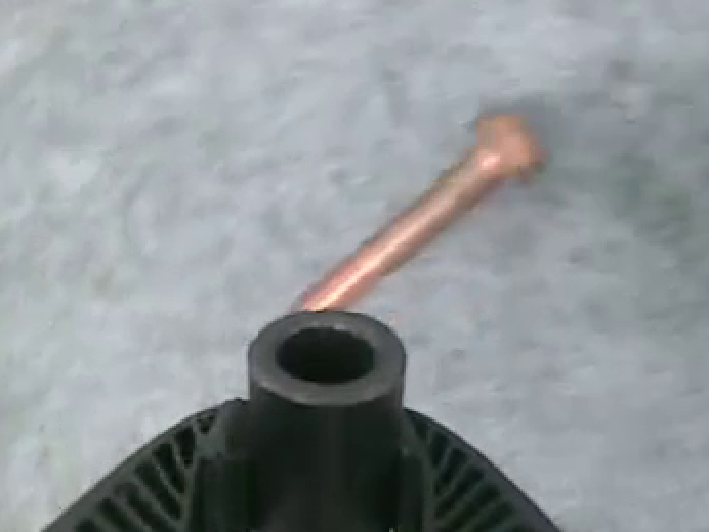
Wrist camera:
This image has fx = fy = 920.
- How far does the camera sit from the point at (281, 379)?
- 108 millimeters
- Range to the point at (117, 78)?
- 251 millimeters
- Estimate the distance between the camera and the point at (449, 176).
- 217 millimeters
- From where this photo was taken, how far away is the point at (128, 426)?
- 241 millimeters
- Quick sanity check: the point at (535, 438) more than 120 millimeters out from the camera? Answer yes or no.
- yes
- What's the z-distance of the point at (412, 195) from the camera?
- 228 millimeters
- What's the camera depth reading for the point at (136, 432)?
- 240 millimeters
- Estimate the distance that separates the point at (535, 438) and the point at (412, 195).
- 66 millimeters
